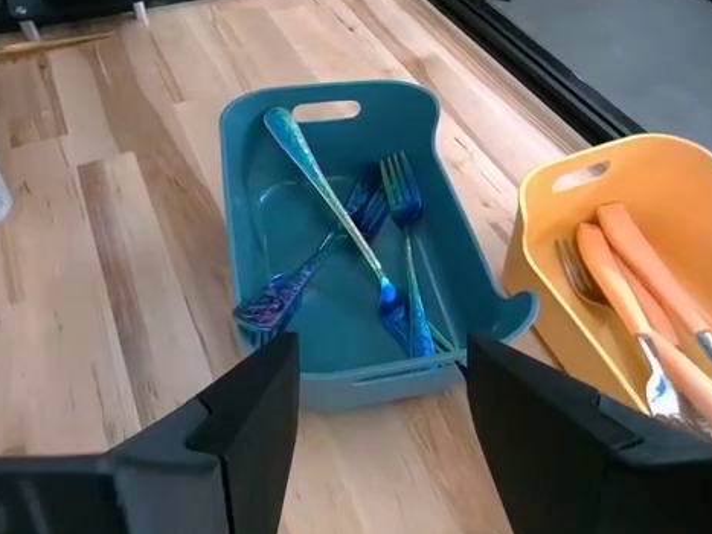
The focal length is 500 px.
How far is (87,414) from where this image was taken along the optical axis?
267 millimetres

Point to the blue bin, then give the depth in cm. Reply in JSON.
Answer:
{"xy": [244, 156], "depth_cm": 32.9}

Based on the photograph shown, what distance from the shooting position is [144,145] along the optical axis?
1.292 feet

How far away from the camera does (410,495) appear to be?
258 mm

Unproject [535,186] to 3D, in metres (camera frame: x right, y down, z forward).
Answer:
(0.109, -0.049, 0.302)

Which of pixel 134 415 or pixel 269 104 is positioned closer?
pixel 134 415

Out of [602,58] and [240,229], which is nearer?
[240,229]

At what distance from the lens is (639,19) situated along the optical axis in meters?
2.38

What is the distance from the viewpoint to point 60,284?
1.027 ft

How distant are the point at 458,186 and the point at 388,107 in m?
0.09

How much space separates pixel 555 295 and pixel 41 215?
34.5 centimetres

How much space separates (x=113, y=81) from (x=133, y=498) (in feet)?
1.60

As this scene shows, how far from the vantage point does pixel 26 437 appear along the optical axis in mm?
257

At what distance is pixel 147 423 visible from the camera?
0.877 ft

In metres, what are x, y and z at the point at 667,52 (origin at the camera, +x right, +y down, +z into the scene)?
(1.386, -0.956, 2.222)

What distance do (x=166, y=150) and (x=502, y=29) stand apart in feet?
1.17

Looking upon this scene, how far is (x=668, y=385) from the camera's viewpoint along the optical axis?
255 millimetres

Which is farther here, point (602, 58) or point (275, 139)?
point (602, 58)
